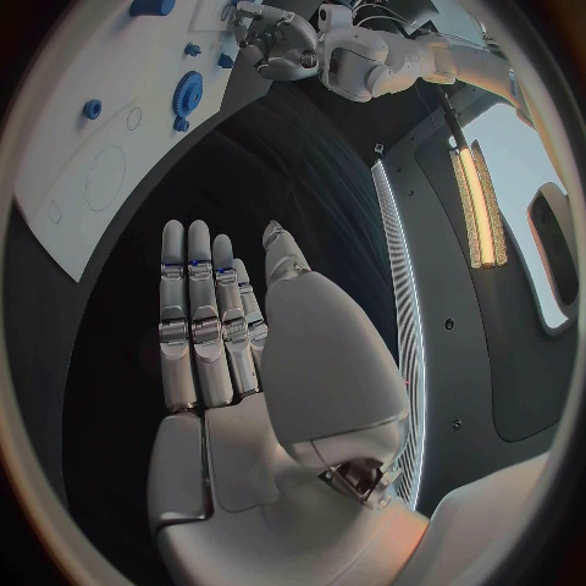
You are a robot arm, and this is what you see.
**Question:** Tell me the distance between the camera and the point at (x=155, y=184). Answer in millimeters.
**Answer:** around 219 mm

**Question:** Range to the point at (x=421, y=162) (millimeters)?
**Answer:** around 1461 mm

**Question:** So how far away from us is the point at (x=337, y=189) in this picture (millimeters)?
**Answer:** around 1232 mm

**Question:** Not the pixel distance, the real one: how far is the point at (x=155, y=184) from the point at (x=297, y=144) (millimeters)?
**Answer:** around 1161 mm

